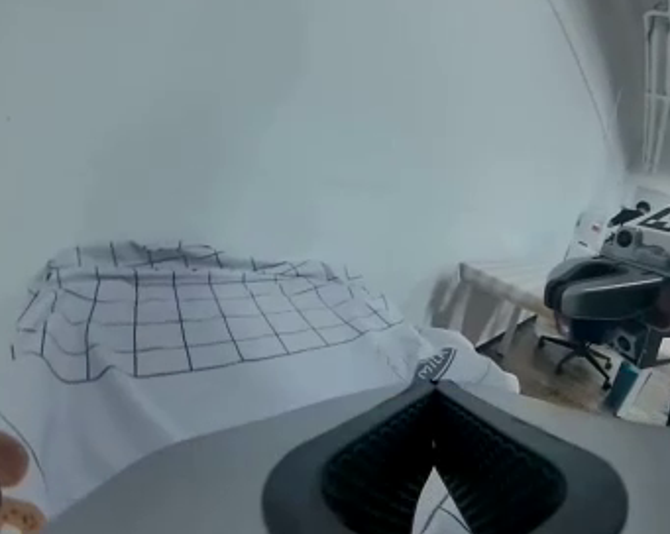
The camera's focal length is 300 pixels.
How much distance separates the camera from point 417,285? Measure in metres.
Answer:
around 1.151 m
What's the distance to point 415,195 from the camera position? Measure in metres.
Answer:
around 0.951 m
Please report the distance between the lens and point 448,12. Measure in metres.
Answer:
around 0.703 m
